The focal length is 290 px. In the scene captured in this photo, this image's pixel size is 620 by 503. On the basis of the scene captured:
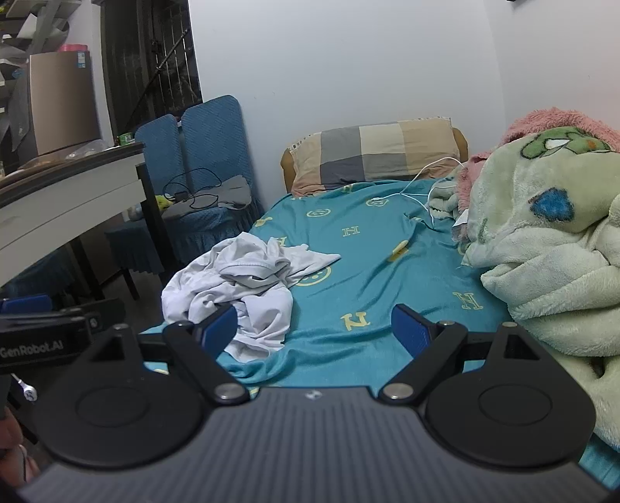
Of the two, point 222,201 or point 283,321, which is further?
point 222,201

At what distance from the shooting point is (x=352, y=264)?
57.0 centimetres

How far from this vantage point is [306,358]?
0.34 metres

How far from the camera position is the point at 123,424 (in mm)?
38

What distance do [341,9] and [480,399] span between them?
1540mm

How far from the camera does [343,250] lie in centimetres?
63.4

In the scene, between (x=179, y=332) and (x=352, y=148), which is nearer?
(x=179, y=332)

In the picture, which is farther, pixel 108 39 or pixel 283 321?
pixel 108 39

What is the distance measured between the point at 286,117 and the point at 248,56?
0.41 metres

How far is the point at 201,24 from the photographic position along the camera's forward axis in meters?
1.19

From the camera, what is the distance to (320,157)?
3.794ft

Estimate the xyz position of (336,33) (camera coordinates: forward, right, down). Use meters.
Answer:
(1.127, 0.100, -0.995)

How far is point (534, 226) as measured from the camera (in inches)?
10.64

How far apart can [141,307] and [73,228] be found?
90.5 cm

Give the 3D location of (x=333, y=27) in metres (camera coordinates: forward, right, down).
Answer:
(1.115, 0.090, -1.026)

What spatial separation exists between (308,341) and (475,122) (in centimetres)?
132.0

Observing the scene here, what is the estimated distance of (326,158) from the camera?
114.0 centimetres

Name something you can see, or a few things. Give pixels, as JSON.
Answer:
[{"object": "white cable", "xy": [402, 193]}]
